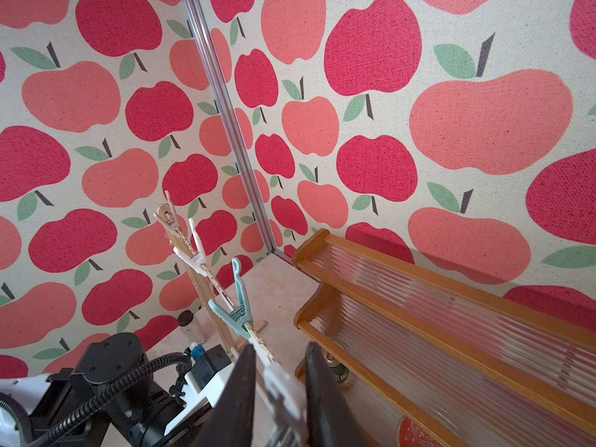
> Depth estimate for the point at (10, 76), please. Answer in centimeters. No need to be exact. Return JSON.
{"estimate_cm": 47}
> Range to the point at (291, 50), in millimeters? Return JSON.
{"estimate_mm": 543}
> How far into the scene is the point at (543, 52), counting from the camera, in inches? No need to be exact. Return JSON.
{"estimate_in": 12}
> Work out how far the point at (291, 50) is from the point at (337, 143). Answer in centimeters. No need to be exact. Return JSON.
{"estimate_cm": 22}
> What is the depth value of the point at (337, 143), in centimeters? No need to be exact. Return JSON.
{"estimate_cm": 58}
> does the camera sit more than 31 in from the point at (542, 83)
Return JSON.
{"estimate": false}
